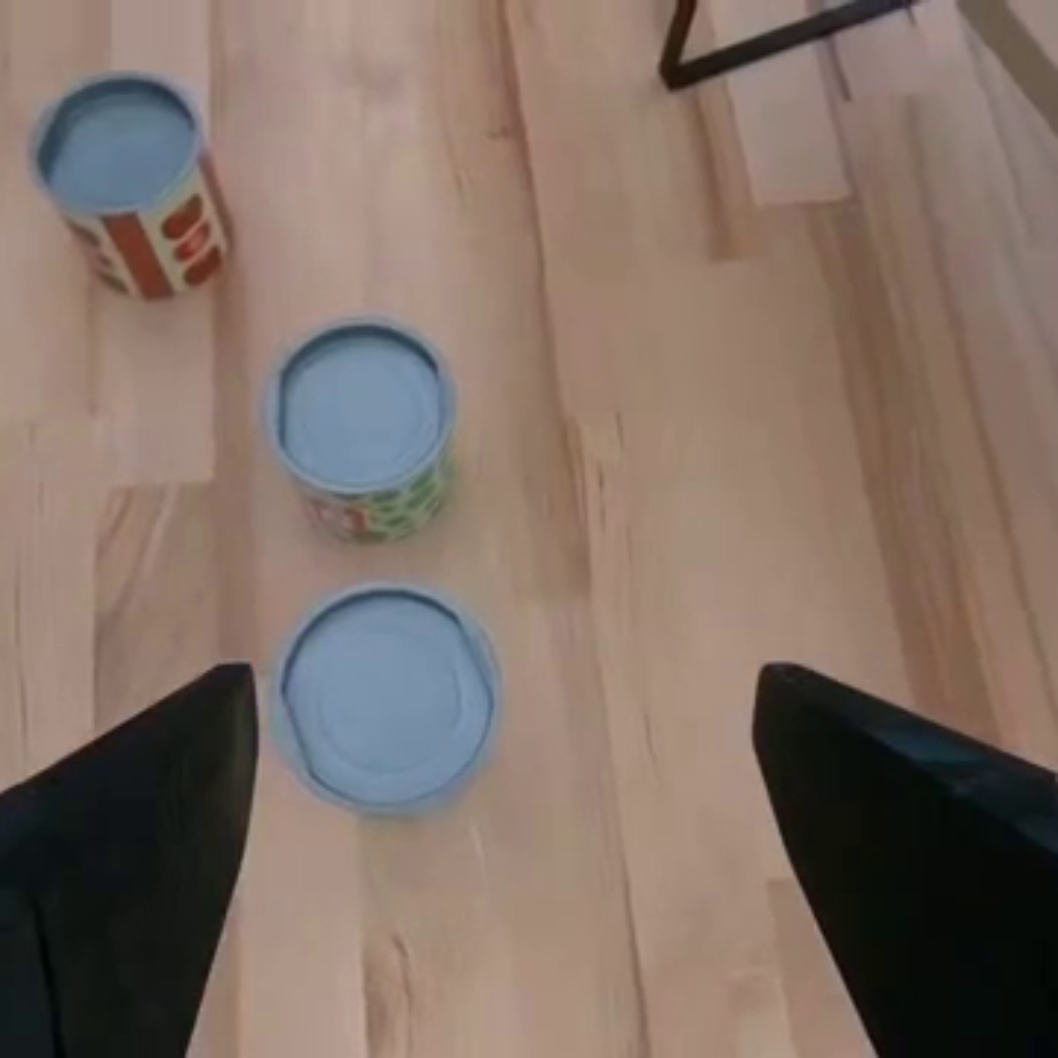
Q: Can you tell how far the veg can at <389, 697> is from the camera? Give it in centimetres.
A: 26.8 cm
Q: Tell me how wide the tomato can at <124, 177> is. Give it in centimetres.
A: 5.6 cm
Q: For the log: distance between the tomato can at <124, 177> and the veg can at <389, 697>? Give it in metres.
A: 0.223 m
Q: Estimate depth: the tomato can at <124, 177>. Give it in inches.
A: 13.9 in
